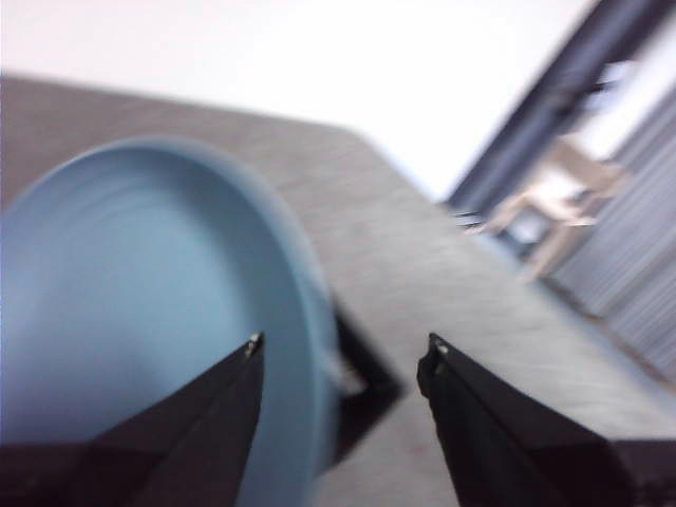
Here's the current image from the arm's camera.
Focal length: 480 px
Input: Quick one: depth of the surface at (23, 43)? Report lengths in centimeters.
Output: 48.2
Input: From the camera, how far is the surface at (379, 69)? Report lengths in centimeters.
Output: 87.2
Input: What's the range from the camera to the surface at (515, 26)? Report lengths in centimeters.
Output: 106.7
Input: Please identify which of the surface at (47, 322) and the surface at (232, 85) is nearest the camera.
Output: surface at (47, 322)
